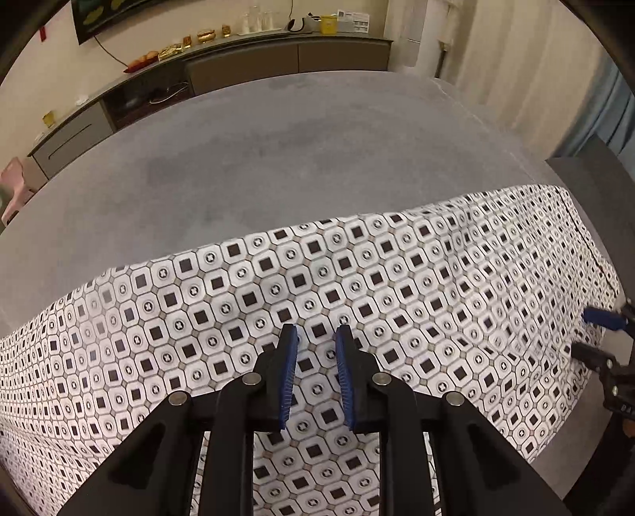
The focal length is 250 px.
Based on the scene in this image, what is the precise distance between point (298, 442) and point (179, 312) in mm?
91

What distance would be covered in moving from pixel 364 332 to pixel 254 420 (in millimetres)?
75

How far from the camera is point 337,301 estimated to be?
12.6 cm

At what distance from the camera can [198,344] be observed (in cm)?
11.0

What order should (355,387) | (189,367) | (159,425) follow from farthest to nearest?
(189,367), (355,387), (159,425)

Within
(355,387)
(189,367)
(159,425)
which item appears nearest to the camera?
(159,425)

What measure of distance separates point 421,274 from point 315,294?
2.57 inches

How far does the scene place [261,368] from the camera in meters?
0.087

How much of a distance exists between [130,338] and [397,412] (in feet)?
0.458

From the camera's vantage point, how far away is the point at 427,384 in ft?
0.356

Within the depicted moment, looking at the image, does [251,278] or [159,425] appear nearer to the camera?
[159,425]

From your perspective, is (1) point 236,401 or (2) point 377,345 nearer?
(1) point 236,401

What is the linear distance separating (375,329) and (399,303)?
0.021 m

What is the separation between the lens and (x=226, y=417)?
57mm

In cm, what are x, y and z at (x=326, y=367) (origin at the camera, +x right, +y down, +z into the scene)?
(0.5, 5.3, 11.1)

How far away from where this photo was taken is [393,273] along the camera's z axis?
136 mm

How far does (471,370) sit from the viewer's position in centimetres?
11.1

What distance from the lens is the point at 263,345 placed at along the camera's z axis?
0.372 ft

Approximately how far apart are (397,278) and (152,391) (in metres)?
0.153

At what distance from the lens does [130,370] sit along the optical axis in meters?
0.097

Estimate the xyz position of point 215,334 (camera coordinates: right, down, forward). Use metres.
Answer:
(-0.052, 0.039, 0.113)

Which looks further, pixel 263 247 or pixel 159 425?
pixel 263 247

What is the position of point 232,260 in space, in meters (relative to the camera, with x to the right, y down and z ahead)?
(-0.046, 0.001, 0.126)
